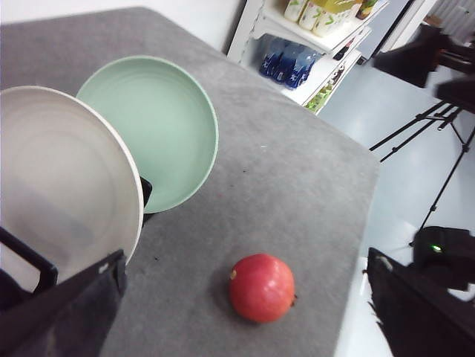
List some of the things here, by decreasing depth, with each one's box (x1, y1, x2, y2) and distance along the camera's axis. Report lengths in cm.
- white shelf: [252, 0, 389, 57], 153.4 cm
- light green plate: [76, 56, 218, 213], 46.1 cm
- red pomegranate: [229, 254, 296, 323], 39.2 cm

